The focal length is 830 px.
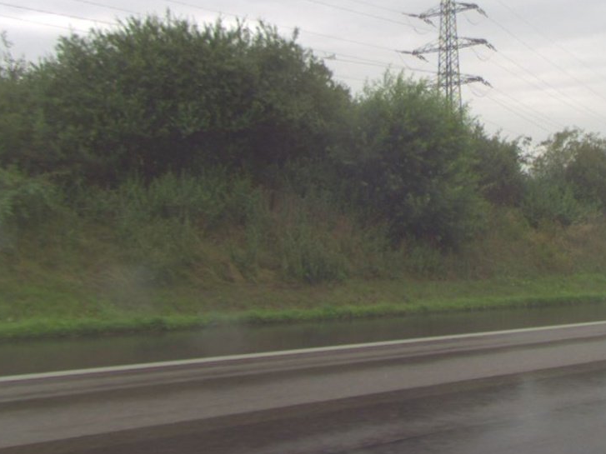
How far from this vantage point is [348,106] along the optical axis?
86.8 feet

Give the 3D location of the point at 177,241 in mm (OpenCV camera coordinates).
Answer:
(-2846, 339, 19337)

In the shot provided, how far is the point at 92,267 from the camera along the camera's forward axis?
57.7 feet

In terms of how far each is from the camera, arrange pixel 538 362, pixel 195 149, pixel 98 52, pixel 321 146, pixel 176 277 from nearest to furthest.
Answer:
pixel 538 362, pixel 176 277, pixel 98 52, pixel 195 149, pixel 321 146

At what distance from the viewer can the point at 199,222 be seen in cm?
2049

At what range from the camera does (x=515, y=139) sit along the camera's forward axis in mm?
29632

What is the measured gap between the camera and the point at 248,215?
69.0ft

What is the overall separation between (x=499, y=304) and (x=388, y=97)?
8948mm

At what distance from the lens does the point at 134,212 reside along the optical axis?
64.0ft

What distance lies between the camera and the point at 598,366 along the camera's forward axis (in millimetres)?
9337

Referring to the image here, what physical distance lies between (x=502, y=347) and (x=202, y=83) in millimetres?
13214

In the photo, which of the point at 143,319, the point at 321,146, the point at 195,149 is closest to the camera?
the point at 143,319

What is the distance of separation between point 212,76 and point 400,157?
5.72m

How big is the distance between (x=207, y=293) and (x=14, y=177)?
4770 millimetres

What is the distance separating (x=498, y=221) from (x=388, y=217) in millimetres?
5535

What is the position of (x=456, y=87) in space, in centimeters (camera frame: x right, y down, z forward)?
(486, -423, 2582)

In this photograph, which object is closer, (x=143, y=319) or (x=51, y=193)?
(x=143, y=319)

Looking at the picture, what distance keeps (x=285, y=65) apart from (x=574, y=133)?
46.8ft

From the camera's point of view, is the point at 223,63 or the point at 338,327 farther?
the point at 223,63

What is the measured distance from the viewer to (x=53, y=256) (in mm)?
17384

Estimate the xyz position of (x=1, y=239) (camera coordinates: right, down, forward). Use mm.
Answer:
(-6000, 252, 17213)

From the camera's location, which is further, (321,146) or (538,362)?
(321,146)

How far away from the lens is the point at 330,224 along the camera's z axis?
21936 millimetres
